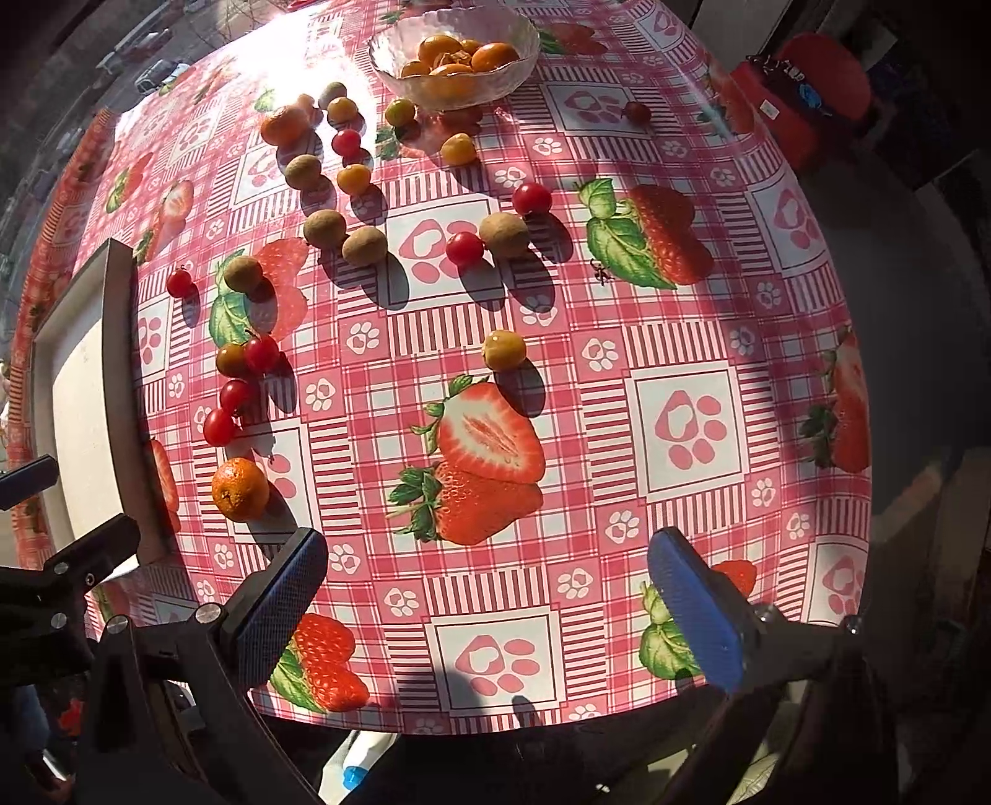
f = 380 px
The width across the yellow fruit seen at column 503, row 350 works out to 21 millimetres.
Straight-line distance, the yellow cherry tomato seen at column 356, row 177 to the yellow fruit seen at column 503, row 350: 147 millimetres.
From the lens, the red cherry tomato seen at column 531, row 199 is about 184 millimetres away.
